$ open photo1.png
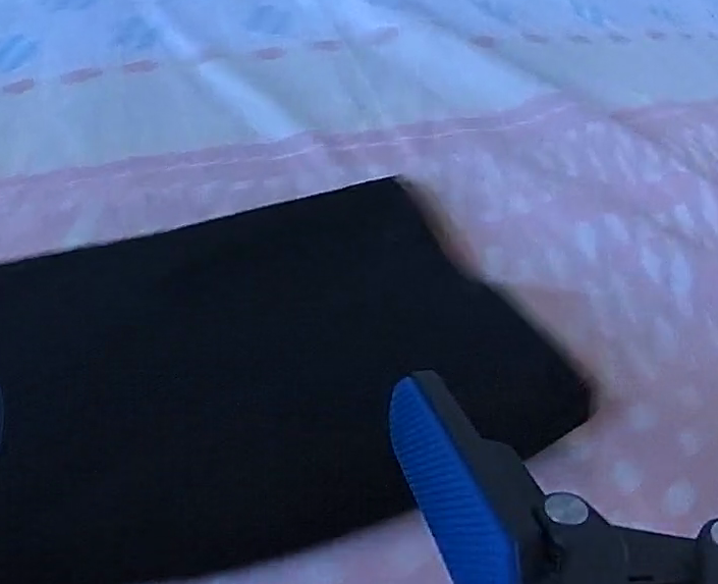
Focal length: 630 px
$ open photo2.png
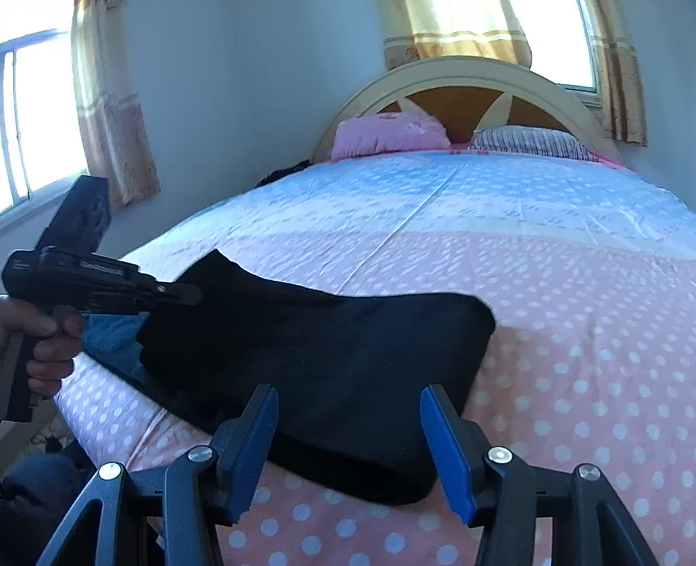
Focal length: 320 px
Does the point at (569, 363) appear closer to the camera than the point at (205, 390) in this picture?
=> Yes
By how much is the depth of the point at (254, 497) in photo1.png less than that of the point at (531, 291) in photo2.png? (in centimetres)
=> 9
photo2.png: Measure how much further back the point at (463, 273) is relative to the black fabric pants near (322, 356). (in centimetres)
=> 10
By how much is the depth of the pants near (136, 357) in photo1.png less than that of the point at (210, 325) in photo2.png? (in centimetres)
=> 5
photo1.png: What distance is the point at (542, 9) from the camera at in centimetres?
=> 37
